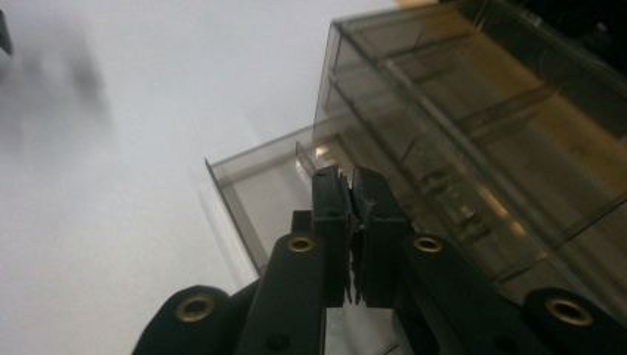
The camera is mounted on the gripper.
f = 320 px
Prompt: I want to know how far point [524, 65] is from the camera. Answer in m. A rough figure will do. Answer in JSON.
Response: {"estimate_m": 0.21}

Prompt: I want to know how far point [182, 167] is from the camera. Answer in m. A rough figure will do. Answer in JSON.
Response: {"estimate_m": 0.24}

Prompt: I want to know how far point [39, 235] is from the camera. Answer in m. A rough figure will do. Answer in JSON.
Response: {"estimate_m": 0.20}

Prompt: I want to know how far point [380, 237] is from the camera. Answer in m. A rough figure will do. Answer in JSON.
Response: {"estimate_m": 0.08}

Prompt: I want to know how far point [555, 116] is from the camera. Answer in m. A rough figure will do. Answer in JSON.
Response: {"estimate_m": 0.21}

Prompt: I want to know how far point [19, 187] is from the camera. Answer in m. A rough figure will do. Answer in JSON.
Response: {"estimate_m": 0.22}

